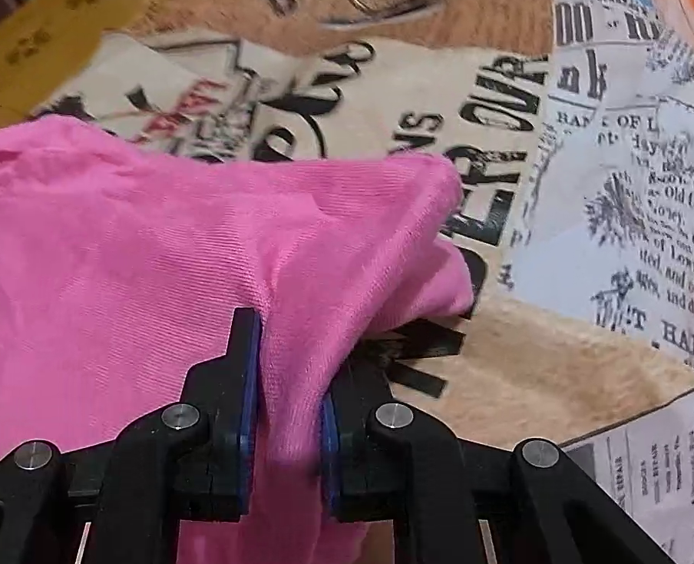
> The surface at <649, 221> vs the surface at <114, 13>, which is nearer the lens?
surface at <649, 221>
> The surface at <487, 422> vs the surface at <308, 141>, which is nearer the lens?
surface at <487, 422>
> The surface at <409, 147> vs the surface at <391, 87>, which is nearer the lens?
surface at <409, 147>
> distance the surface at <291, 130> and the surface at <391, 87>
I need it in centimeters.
6.4
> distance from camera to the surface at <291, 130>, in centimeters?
26.1
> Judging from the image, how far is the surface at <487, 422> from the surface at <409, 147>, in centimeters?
13.5
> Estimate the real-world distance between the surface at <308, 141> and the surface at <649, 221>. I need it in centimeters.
18.0
